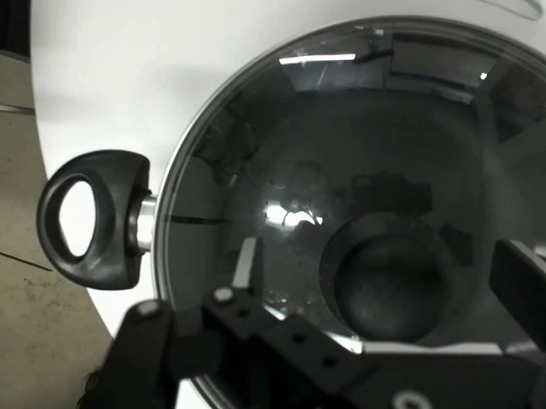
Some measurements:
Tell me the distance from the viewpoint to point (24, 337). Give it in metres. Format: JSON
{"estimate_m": 1.174}

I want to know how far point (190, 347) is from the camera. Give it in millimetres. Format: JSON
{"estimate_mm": 114}

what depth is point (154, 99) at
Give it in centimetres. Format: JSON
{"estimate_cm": 33.8}

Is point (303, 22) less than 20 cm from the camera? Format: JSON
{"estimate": false}

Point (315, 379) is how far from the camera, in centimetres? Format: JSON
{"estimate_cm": 8.1}

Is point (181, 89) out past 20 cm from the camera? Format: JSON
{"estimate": true}

